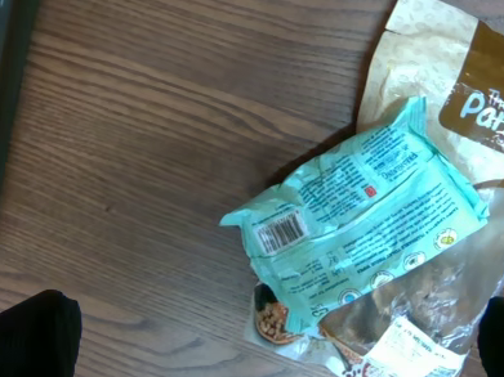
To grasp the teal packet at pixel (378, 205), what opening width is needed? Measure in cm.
About 7.3 cm across.
